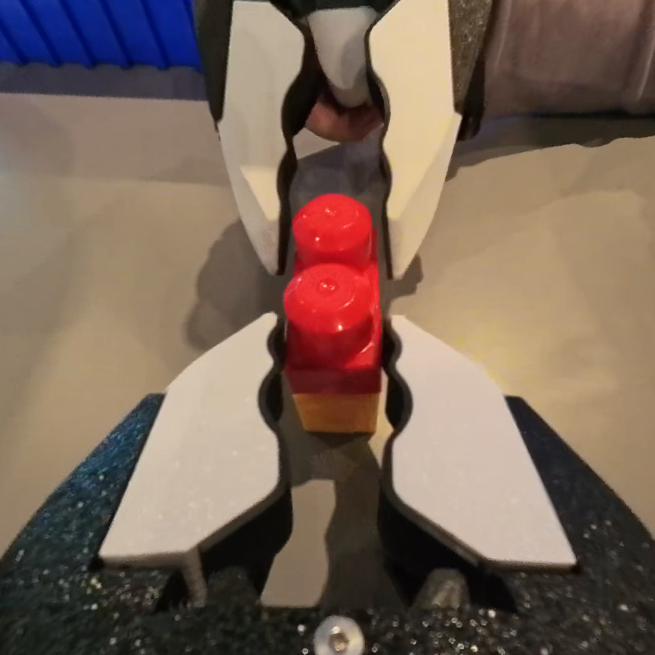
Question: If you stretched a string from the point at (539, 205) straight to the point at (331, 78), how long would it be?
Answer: approximately 14.2 centimetres

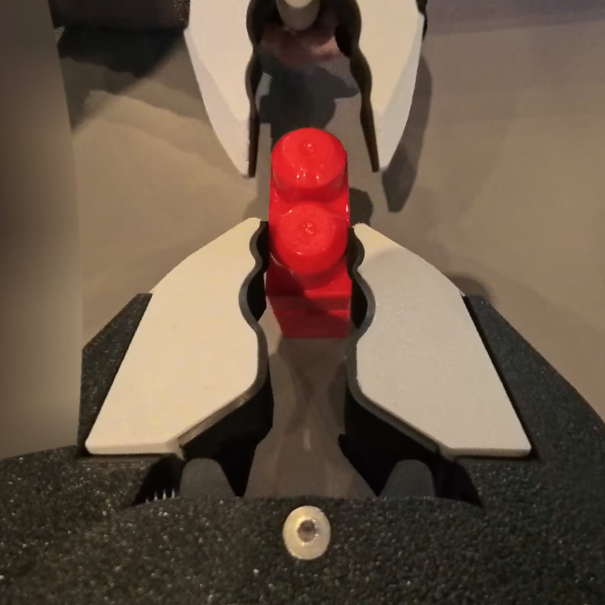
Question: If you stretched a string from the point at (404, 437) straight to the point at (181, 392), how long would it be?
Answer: approximately 3.9 centimetres

